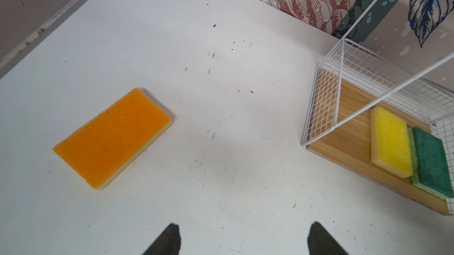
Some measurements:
Prompt: Teleop here, how wide is the orange sponge at pixel (107, 143) so I can set the jaws?
Options: 37 mm | 70 mm
Response: 70 mm

Prompt: In three-dimensional space, how far apart are the dark green sponge at pixel (429, 177) and the pale brown board at pixel (344, 146)?
Options: 164 mm | 113 mm
Response: 164 mm

Prompt: The orange sponge at pixel (107, 143) is how far from the yellow sponge at pixel (389, 137)?
Options: 279 mm | 456 mm
Response: 456 mm

